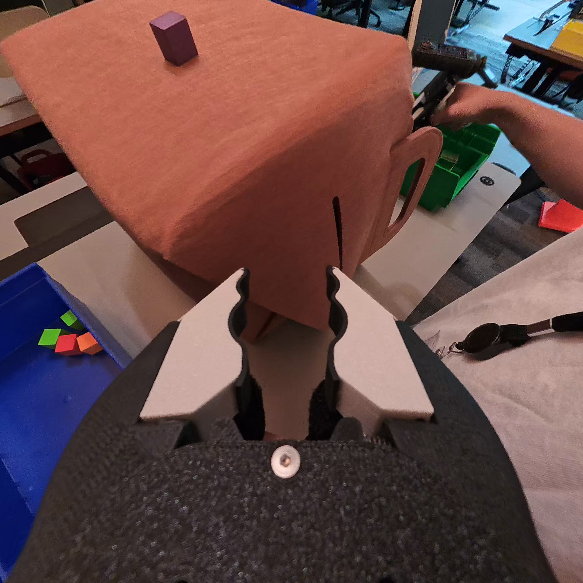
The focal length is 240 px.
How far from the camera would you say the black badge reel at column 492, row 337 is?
Looks like 22.1 cm.

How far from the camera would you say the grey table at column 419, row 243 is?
Looks like 51.3 cm.

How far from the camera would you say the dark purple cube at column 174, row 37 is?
Looks like 21.6 cm.

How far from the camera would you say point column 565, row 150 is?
Looks like 38.7 cm.

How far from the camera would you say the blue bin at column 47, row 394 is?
Looks like 36.1 cm.

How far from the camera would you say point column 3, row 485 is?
Looks like 30.3 cm.

